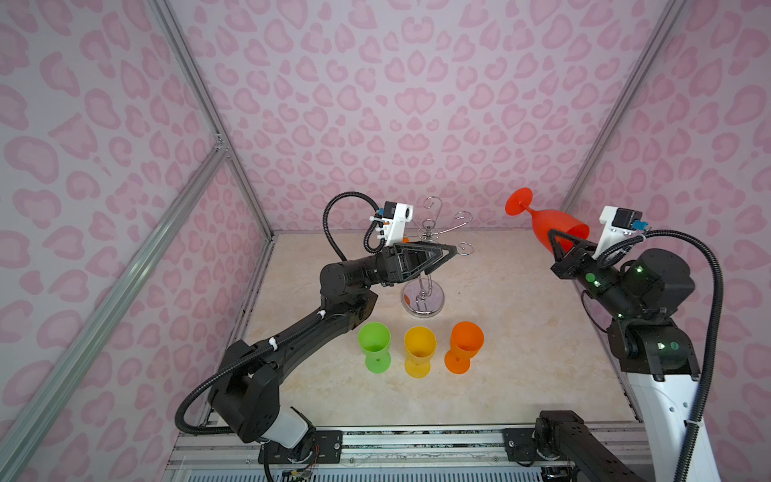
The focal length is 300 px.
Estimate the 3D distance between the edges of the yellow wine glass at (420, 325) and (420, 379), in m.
0.191
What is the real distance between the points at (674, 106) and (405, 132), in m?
0.692
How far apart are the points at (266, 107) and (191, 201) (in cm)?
34.9
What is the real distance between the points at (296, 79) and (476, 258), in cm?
82.7
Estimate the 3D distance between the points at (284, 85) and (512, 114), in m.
0.674
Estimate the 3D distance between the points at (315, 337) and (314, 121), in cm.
69.9
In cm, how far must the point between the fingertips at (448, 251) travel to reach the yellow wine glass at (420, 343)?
38.7
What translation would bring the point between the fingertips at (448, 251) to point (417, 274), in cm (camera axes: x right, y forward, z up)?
-5.6, -2.4, -3.7
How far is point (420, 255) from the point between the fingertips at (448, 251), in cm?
8.1
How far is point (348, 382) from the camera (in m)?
0.856
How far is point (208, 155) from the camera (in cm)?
88.9
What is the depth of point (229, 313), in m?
1.008
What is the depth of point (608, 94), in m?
0.861
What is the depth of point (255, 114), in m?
0.896
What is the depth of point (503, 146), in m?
0.993
